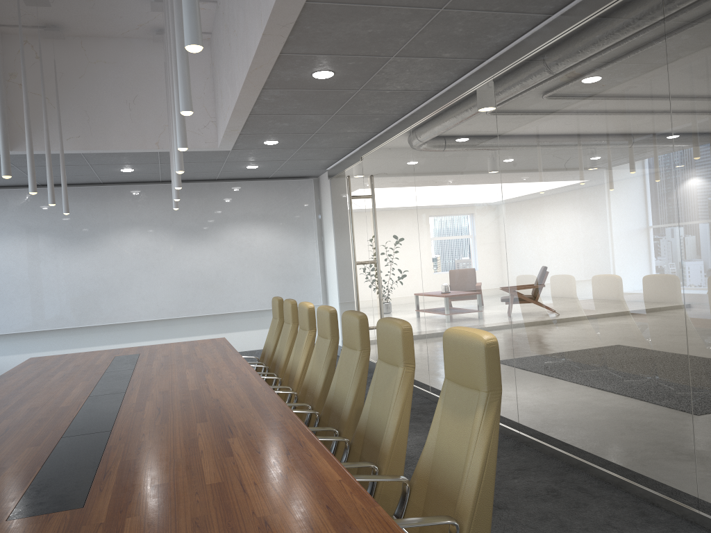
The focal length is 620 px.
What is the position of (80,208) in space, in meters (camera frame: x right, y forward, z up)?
(-4.84, 10.86, 1.02)

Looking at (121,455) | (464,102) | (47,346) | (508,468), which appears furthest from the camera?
(47,346)

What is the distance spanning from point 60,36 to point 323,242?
19.6ft

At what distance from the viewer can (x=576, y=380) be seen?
4.78 m

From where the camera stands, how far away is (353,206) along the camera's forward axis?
10030 mm

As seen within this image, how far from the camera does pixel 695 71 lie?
3.53 m

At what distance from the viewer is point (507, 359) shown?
5.76 metres

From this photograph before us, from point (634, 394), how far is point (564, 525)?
1003mm

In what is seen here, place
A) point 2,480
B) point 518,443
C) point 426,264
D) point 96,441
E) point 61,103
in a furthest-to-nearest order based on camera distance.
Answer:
1. point 61,103
2. point 426,264
3. point 518,443
4. point 96,441
5. point 2,480

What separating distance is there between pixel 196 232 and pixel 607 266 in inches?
336

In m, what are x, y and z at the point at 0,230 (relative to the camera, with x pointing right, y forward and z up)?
(-6.05, 10.48, 0.61)

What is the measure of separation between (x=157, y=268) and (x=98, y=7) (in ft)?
16.5

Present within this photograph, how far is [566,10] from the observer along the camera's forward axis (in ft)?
14.9

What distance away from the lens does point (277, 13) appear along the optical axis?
13.9 feet

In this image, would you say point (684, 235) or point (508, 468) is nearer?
point (684, 235)

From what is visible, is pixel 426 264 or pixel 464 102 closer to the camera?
pixel 464 102

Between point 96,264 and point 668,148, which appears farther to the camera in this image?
point 96,264

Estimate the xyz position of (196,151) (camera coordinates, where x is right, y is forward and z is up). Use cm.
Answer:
(-228, 883, 165)

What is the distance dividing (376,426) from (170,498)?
4.76ft

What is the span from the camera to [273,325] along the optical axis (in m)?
7.44

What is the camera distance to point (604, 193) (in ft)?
14.2

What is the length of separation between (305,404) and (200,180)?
7698 mm

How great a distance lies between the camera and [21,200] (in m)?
10.6
